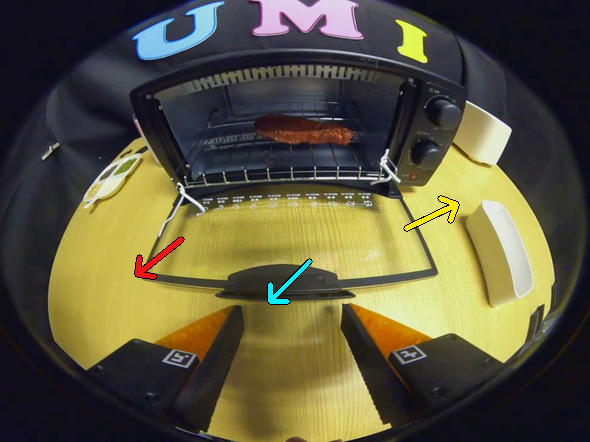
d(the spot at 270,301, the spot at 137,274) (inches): 6.7
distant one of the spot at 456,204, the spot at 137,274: spot at 456,204
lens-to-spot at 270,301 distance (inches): 6.5
